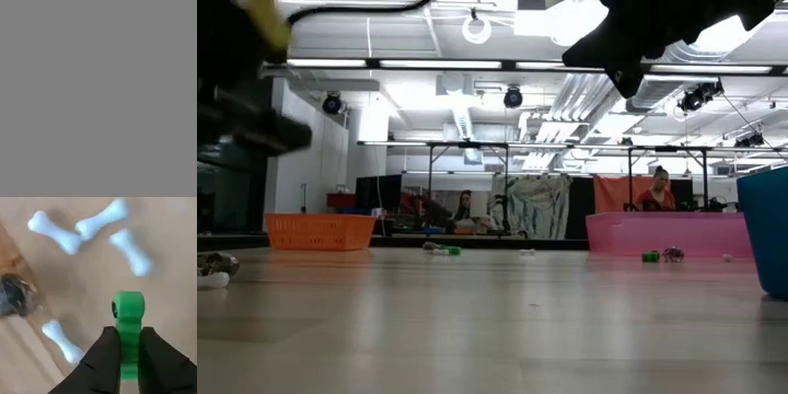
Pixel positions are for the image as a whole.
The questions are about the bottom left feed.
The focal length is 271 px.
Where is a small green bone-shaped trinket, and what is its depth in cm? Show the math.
Position in the image: (127, 313)
Edge pixels: (128, 290), (128, 381)
Span in the image = 381 - 290 = 91 px
Real span ≈ 3.4 cm
Distance = focal length × real span / span in the image = 271 × 3.4 / 91 = 10.1 cm
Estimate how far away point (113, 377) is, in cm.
6.6
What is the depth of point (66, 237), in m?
0.129
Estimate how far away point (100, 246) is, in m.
0.134
